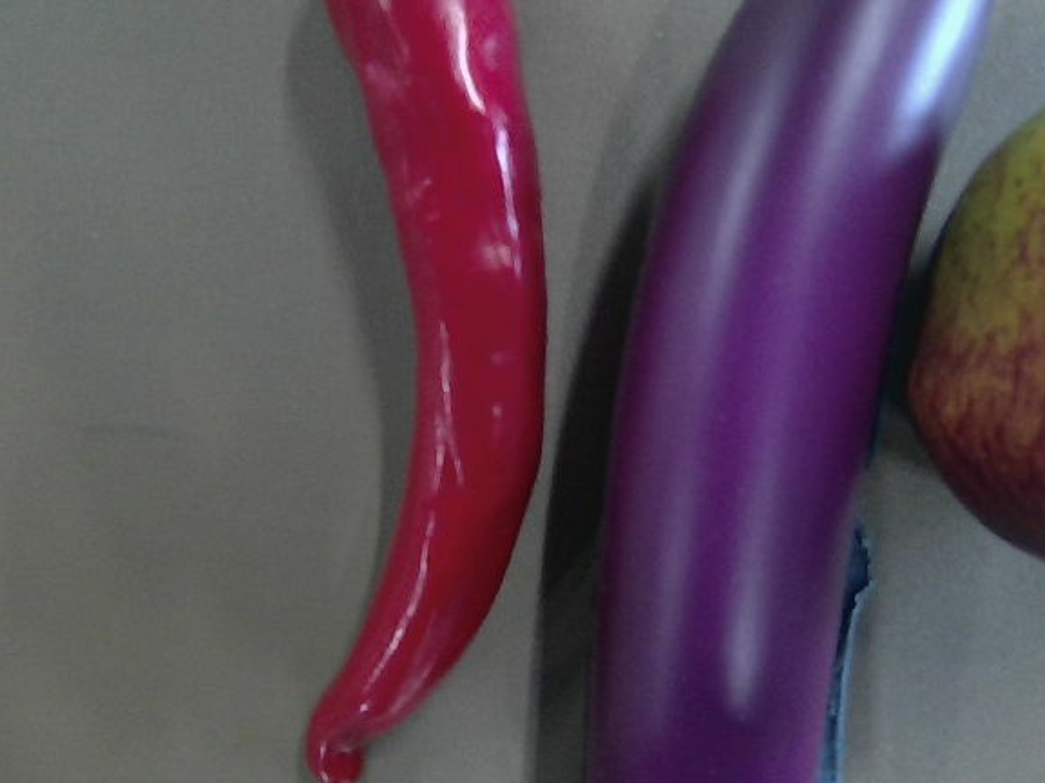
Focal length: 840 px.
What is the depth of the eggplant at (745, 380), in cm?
13.3
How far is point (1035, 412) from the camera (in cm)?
11.1
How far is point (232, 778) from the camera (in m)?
0.167
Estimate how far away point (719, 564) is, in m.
0.131
